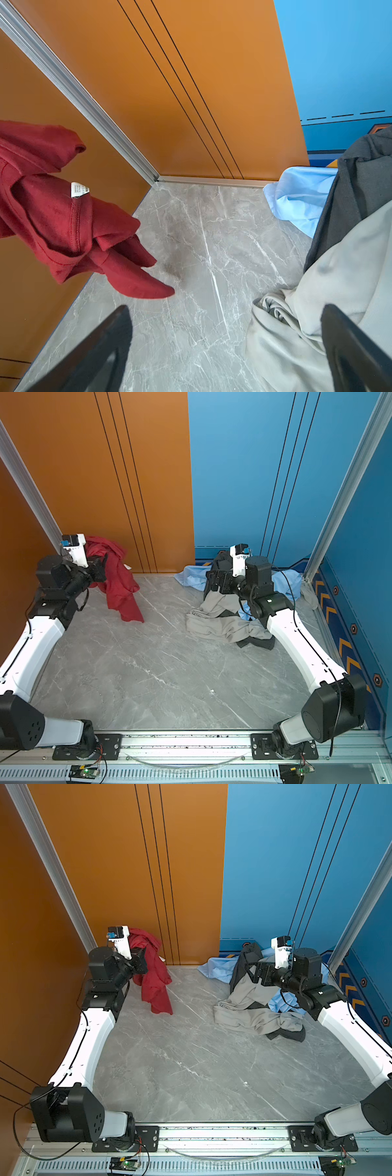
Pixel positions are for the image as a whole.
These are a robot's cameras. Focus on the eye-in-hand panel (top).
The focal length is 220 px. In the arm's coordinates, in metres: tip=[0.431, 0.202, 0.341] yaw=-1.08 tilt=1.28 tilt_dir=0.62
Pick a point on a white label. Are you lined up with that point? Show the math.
White label: pixel (79, 189)
Where the gripper would land if lowered straight down: (323, 388)
Error right in the image ≈ -0.222 m
Error up in the image ≈ 0.181 m
Image right, in the arm's axes = (cos(yaw), sin(yaw)) = (cos(-1.08), sin(-1.08)) = (0.471, -0.882)
Image up, in the arm's axes = (-sin(yaw), cos(yaw)) = (0.882, 0.471)
Move = error right · image right + error up · image up = -0.222 · (0.471, -0.882) + 0.181 · (0.882, 0.471) = (0.055, 0.281) m
Target = tip + move = (0.431, 0.202) + (0.055, 0.281) = (0.486, 0.483) m
Length of the move = √(0.055² + 0.281²) = 0.286 m
Lined up (within 0.02 m)? 0.286 ≥ 0.02, so no
